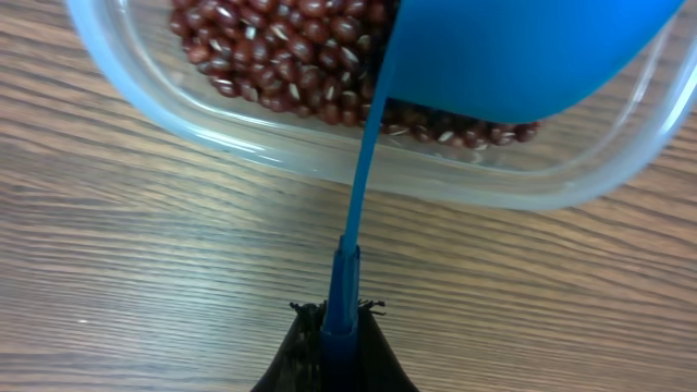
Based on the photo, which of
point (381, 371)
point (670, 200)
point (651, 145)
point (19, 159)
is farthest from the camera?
point (670, 200)

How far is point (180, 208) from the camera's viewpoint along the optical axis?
169 mm

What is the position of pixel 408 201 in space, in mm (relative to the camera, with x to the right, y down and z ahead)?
(31, 4, 174)

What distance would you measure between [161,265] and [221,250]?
0.031 m

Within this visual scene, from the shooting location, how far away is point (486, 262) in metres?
0.187

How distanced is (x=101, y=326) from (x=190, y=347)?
47 millimetres

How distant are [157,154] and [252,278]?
0.247 feet

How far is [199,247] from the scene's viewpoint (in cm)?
17.5

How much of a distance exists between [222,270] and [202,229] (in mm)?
24

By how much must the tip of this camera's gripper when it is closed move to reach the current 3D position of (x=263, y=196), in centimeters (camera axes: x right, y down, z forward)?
(-3.9, -3.4, 7.5)

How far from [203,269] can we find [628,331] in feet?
0.799

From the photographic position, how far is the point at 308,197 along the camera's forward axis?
171 millimetres

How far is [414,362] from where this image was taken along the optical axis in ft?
0.664

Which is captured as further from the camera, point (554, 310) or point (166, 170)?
point (554, 310)

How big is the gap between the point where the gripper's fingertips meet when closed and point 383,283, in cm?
9.5

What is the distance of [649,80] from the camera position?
0.535 feet

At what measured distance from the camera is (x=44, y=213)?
0.545ft

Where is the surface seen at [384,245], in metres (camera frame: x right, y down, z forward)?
(0.020, 0.026, 0.180)

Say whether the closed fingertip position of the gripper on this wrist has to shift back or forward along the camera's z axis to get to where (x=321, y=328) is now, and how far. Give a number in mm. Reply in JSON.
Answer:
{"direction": "back", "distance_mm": 20}

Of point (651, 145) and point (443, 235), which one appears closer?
point (651, 145)

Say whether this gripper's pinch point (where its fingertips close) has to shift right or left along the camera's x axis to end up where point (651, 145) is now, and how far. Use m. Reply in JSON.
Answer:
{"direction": "right", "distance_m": 0.083}

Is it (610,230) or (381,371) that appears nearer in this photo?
(381,371)

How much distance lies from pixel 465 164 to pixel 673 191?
0.372ft

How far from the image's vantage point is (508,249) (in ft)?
0.607

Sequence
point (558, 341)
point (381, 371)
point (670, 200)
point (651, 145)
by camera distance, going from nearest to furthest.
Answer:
point (381, 371) → point (651, 145) → point (670, 200) → point (558, 341)

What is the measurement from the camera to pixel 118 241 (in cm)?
17.2

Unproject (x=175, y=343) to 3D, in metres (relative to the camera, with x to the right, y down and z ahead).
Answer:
(-0.092, 0.081, 0.190)
